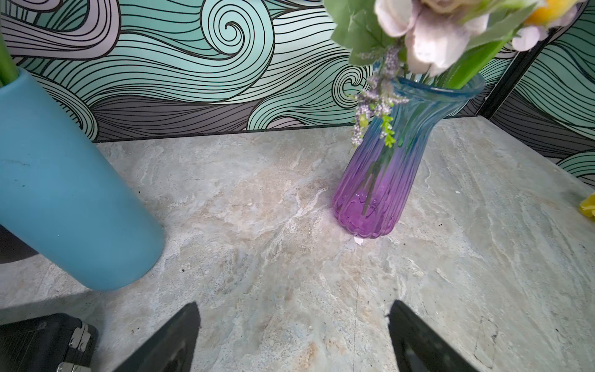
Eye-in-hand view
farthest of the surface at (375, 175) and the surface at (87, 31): the surface at (87, 31)
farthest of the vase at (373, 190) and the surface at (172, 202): the surface at (172, 202)
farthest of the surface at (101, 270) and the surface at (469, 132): the surface at (469, 132)
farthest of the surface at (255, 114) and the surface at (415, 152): the surface at (255, 114)
